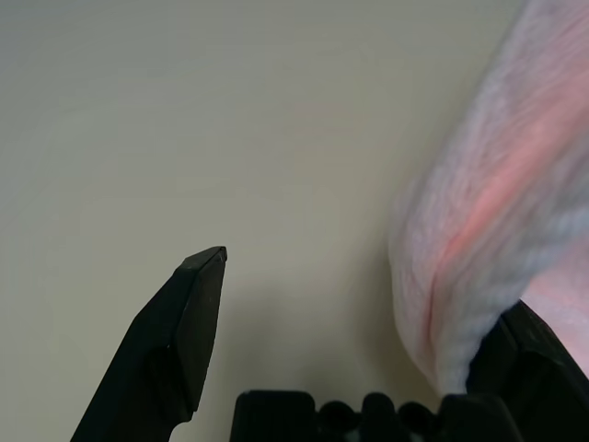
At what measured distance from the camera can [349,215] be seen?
8.60 inches

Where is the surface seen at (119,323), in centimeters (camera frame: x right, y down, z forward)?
(-9.6, 5.5, 19.7)

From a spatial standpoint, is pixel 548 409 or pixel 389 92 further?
pixel 389 92

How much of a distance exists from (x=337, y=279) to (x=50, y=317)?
0.546 feet

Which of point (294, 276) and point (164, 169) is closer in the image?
point (294, 276)

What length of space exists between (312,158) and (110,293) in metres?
0.15

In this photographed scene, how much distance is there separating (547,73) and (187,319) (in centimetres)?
18.5

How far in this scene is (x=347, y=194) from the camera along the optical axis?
0.23 m

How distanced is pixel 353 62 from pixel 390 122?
9.5 cm

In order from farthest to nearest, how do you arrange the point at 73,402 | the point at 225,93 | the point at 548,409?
the point at 225,93, the point at 73,402, the point at 548,409

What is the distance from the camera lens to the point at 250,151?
0.27 metres

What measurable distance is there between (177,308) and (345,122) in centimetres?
22.4

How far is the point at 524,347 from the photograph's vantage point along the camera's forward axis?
0.07m

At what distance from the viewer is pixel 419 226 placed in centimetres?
13.7

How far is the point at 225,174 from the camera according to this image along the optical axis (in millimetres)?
258

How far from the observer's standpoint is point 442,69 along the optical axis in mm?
297

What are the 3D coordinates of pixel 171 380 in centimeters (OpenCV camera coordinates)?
(-2.6, 3.4, 7.7)

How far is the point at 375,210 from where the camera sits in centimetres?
21.7

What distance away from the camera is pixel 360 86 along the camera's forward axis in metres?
0.30

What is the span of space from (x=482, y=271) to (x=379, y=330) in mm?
87

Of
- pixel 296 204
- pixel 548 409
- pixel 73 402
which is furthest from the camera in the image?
pixel 296 204

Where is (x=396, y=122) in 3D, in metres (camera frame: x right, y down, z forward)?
(0.075, -0.075, 0.265)

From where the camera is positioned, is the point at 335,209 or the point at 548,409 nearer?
the point at 548,409
